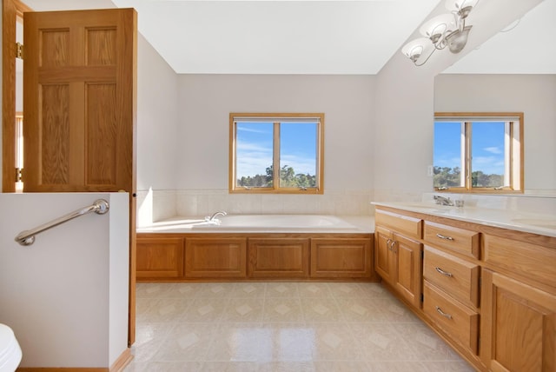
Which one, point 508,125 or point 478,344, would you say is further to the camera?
point 508,125

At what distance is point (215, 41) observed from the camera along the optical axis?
2.52m

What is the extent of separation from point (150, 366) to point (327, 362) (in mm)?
987

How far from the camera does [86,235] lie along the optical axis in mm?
1143

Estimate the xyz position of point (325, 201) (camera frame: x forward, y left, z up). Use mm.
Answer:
(3285, -676, -217)

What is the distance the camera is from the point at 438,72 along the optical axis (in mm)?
2029

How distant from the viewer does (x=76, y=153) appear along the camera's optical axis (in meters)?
1.30

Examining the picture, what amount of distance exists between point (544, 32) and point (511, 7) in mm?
311

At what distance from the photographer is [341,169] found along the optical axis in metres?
3.30

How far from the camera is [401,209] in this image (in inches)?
72.1

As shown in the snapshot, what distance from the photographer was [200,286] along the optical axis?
2.24 meters

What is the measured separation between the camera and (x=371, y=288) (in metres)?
2.20

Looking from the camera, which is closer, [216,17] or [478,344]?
[478,344]

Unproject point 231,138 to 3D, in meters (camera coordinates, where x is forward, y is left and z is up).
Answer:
(3.27, 0.66, 0.67)

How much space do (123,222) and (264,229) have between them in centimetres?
133

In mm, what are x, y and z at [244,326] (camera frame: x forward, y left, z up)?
(1625, 236, -990)

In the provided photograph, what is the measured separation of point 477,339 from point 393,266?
2.60ft

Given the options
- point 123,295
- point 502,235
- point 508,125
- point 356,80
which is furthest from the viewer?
point 356,80

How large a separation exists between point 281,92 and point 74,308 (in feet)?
9.99

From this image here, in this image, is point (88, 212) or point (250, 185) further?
point (250, 185)

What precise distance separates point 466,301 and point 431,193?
3.79 ft

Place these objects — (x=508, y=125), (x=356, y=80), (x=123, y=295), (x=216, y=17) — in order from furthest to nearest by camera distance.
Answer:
(x=356, y=80)
(x=216, y=17)
(x=508, y=125)
(x=123, y=295)

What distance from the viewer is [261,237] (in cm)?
233
